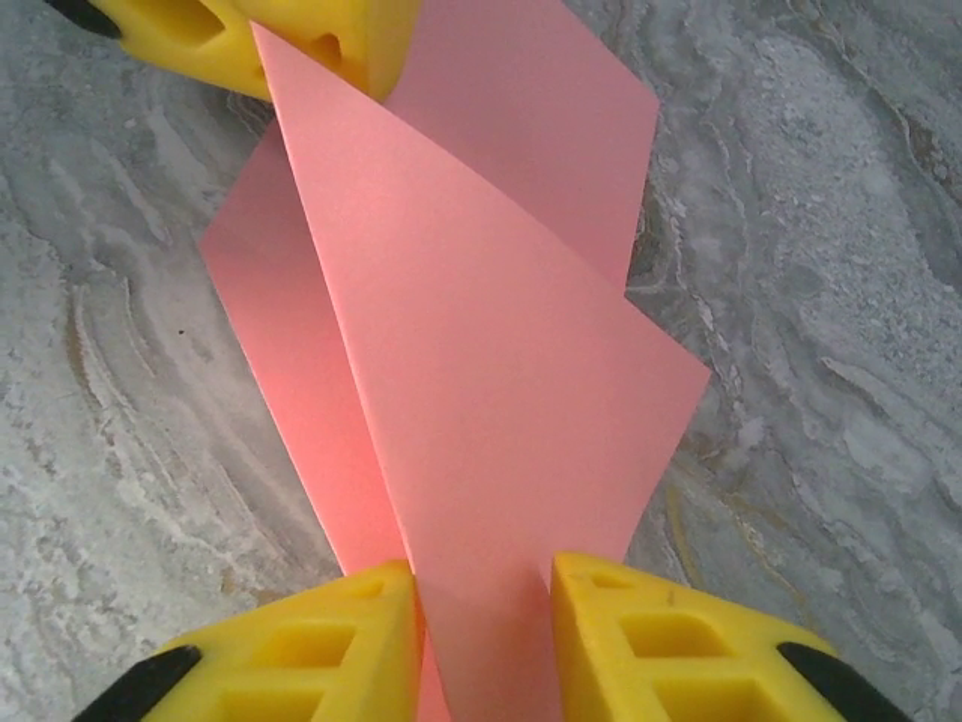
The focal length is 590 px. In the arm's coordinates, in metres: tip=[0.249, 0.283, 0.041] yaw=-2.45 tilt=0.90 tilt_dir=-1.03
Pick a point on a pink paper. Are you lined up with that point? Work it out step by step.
Pink paper: pixel (529, 405)
Where the gripper would land if lowered vertically: (489, 584)
Offset right in the image ≈ 0.007 m
Offset up in the image ≈ 0.029 m
Image right, in the arm's axes = (cos(yaw), sin(yaw)) = (cos(-2.45), sin(-2.45)) = (-0.770, -0.638)
Image up, in the arm's axes = (-sin(yaw), cos(yaw)) = (0.638, -0.770)
Move = offset right · image right + offset up · image up = 0.007 · (-0.770, -0.638) + 0.029 · (0.638, -0.770) = (0.013, -0.027) m
Target = tip + move = (0.249, 0.283) + (0.013, -0.027) = (0.262, 0.256) m
Distance to move = √(0.013² + (-0.027)²) = 0.030 m
Lined up (within 0.02 m)? 0.030 ≥ 0.02, so no
